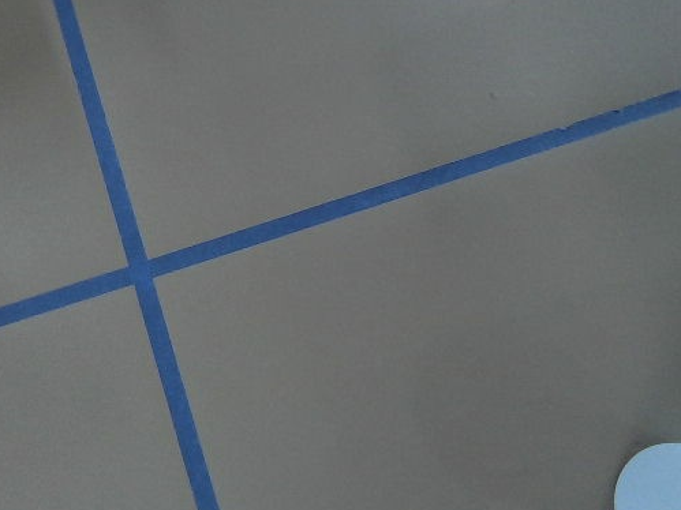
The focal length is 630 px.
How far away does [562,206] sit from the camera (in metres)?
0.334

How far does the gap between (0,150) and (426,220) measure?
0.229 meters

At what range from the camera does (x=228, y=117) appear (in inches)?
13.31

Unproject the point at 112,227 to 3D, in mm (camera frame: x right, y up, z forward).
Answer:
(-119, 15, 329)

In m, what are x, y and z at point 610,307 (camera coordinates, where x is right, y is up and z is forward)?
(0.138, -0.027, 0.326)

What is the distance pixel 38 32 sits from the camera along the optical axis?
344mm

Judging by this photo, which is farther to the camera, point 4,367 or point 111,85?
point 111,85

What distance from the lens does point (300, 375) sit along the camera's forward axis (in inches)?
12.56

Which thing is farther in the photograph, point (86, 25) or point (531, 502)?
point (86, 25)

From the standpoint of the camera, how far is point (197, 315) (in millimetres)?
323

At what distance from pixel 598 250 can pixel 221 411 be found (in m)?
0.209

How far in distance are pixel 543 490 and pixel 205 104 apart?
10.30 inches

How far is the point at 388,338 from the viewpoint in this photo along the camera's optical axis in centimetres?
32.2

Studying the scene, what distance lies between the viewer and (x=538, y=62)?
345mm

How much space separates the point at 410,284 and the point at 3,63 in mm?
250

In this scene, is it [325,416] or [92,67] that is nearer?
[325,416]

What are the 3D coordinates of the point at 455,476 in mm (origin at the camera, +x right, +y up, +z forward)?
(56, -108, 313)

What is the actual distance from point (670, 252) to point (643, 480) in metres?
0.117

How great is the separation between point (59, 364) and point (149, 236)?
7.8 cm

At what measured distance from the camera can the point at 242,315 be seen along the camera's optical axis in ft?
1.060

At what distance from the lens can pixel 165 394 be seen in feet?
1.040
